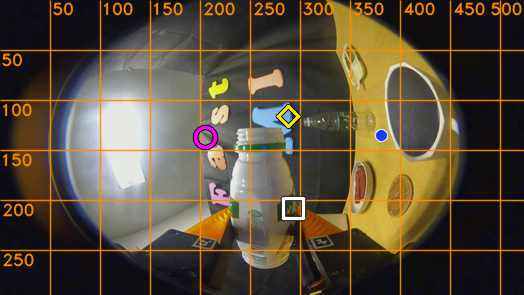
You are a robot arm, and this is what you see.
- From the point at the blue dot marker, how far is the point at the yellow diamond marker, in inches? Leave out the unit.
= 24.2
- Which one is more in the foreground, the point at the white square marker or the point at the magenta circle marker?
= point at the white square marker
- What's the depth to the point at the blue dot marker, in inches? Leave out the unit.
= 9.9
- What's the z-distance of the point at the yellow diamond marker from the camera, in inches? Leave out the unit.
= 31.7
